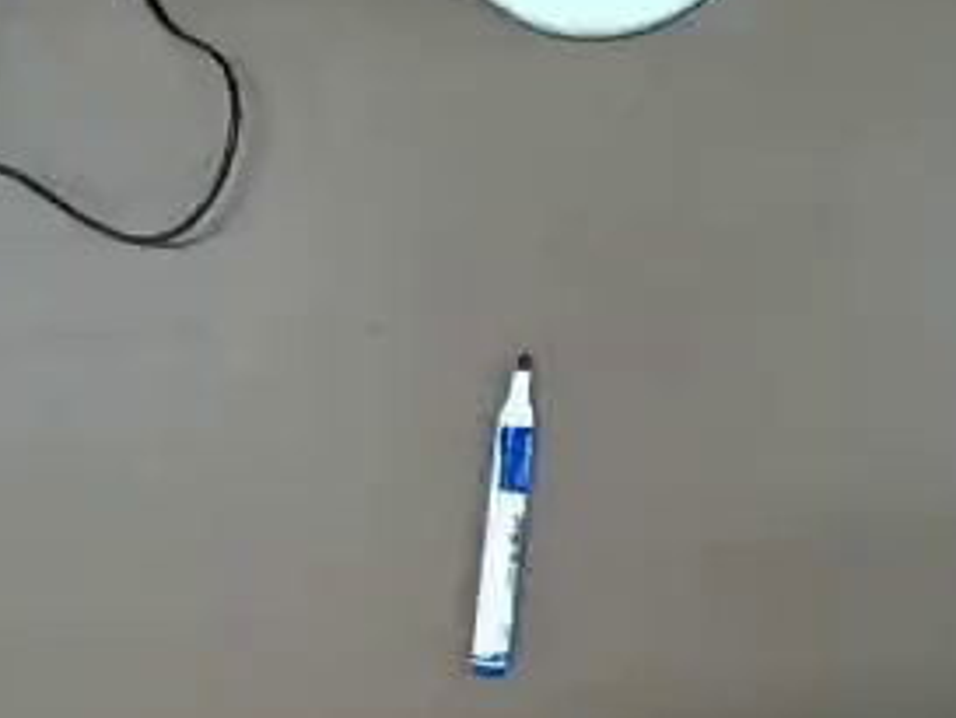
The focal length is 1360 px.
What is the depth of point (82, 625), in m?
0.603
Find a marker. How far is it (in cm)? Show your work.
Pixel: (516, 418)
Edges: (489, 675), (524, 355)
Size in the image = √((524 − 489)² + (675 − 355)²) = 322 px
Real size ≈ 13.8 cm
Distance from the camera = focal length × real size / size in the image = 1360 × 13.8 / 322 = 58.3 cm
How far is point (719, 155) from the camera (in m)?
0.570
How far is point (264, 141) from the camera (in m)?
0.579
